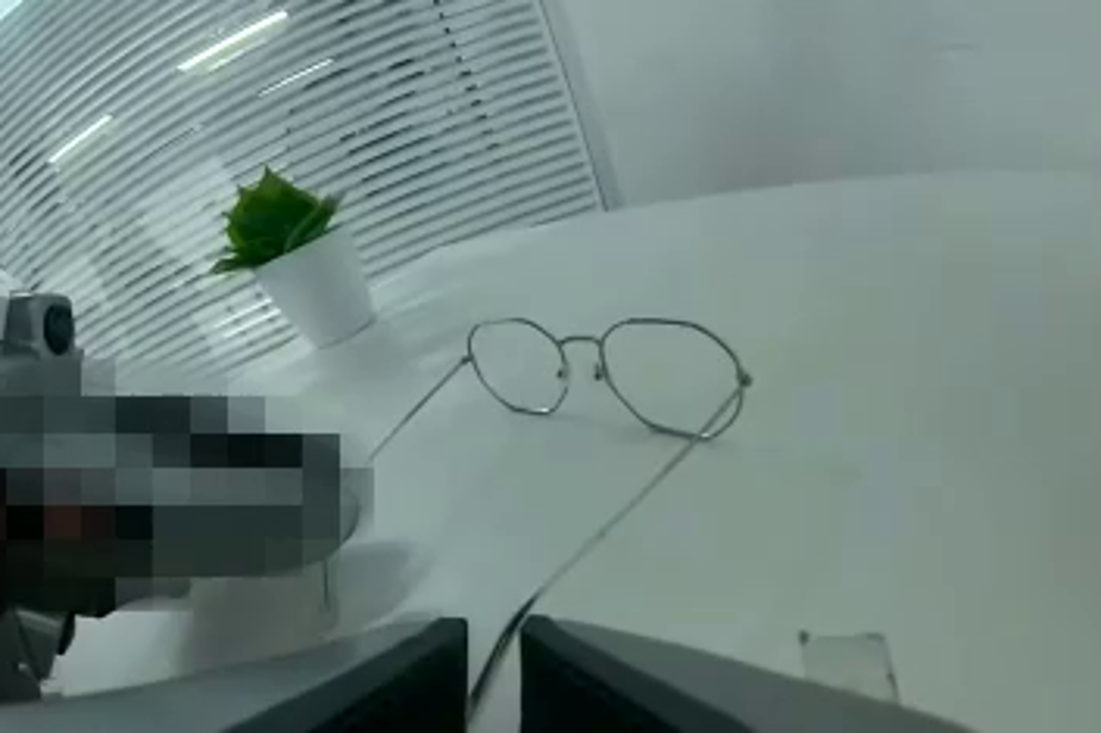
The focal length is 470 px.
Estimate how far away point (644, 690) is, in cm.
6.7
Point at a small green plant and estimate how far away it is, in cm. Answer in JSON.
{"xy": [276, 216], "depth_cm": 38.5}
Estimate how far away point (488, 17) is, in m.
0.610
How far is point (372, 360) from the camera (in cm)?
38.1
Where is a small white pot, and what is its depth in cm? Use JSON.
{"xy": [316, 285], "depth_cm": 42.5}
